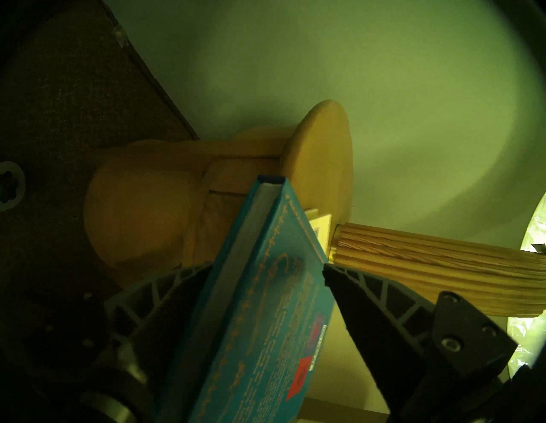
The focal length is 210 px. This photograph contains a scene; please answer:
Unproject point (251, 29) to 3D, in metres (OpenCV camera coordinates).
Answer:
(-0.044, -0.408, 0.413)

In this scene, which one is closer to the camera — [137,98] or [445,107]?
[445,107]

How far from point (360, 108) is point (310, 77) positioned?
0.146 meters

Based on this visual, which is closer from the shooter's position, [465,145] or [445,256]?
[445,256]

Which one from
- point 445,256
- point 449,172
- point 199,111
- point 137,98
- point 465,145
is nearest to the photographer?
point 445,256

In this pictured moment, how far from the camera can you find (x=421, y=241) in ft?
1.026

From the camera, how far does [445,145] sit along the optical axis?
467 mm

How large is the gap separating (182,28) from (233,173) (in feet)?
1.673

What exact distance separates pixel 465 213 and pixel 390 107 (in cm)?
51.0

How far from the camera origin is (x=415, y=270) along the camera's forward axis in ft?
0.961

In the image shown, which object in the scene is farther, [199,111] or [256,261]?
[199,111]

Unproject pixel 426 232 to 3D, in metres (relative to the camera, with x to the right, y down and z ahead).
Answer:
(0.665, 0.096, 0.824)

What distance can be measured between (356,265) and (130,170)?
46.9 cm

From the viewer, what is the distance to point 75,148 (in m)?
0.462

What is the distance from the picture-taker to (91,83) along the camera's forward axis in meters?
0.462

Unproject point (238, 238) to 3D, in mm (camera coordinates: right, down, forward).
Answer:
(-15, 13, 96)

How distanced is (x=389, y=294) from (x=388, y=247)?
28.3cm

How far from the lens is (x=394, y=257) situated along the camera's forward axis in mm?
312

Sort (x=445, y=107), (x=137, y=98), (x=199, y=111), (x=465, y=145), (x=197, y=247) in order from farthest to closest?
(x=199, y=111) → (x=137, y=98) → (x=465, y=145) → (x=445, y=107) → (x=197, y=247)

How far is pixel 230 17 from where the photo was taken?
1.308ft

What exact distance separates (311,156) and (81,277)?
0.696 metres

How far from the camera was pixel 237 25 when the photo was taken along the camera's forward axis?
1.356 feet

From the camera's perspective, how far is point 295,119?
0.595m
